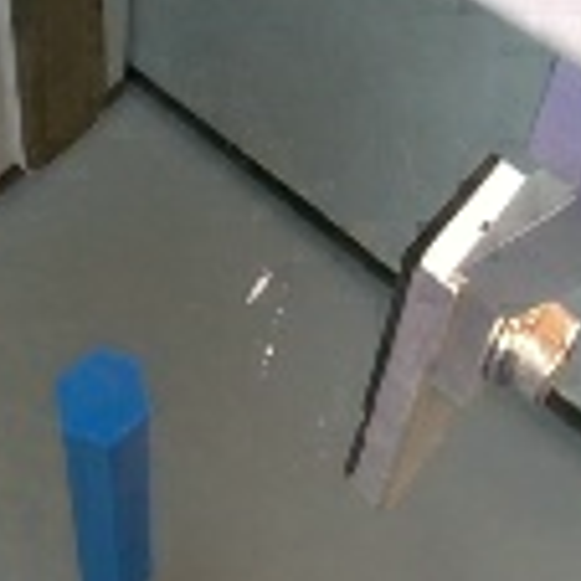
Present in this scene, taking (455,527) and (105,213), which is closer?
(455,527)

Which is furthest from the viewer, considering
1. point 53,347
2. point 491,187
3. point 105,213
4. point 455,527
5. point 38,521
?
point 105,213

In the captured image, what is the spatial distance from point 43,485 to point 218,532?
0.215ft

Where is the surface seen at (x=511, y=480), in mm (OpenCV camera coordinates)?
(80, 53, 309)

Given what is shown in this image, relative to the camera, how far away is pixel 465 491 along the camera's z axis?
0.995ft

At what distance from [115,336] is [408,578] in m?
0.135

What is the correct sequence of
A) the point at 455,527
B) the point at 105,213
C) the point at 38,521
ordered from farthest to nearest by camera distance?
the point at 105,213, the point at 455,527, the point at 38,521

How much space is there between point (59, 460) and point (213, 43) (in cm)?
17.9

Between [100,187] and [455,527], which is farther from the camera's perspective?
[100,187]

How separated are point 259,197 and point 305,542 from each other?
14.0 cm

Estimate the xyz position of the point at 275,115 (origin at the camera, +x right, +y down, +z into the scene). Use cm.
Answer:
(-0.8, -5.9, 38.2)

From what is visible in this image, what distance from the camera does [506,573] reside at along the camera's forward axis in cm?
28.6

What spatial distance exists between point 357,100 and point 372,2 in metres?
0.030

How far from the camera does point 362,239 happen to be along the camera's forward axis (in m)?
0.362

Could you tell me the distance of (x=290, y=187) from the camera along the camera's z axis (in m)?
0.387

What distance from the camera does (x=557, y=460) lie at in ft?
1.038

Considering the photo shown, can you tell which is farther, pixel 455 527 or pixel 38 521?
pixel 455 527

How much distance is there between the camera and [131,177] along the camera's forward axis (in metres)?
0.382

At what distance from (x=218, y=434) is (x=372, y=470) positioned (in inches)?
7.08

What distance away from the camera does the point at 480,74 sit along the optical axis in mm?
348

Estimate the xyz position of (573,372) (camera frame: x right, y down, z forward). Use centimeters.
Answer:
(10.6, 2.5, 32.5)

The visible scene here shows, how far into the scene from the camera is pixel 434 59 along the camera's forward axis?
35.5 centimetres

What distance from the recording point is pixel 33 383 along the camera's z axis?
308mm
